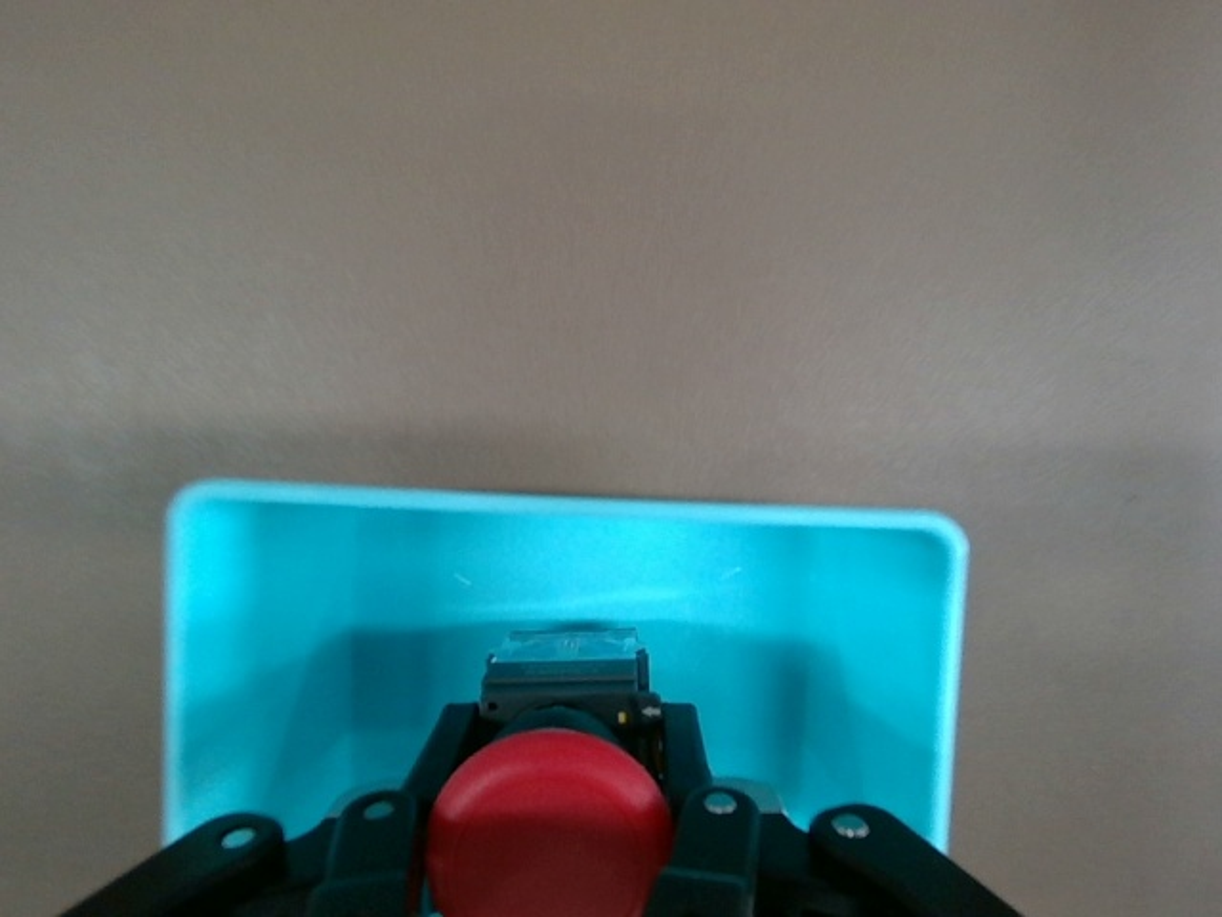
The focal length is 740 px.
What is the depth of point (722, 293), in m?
0.199
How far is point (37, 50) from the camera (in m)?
0.195
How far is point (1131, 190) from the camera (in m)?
0.200
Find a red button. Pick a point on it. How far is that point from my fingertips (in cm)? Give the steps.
Where the fingertips would meet: at (570, 746), depth: about 16.4 cm
Red button: at (548, 824), depth: about 11.4 cm
Forward = object depth - fingertip depth = 11.4 - 16.4 = -5.0 cm
Right of the fingertips: about 0.0 cm
Down from the fingertips: about -0.7 cm
Total distance = sqrt(forward^2 + right^2 + down^2) = sqrt((-5.0)^2 + 0.0^2 + (-0.7)^2) = 5.0 cm
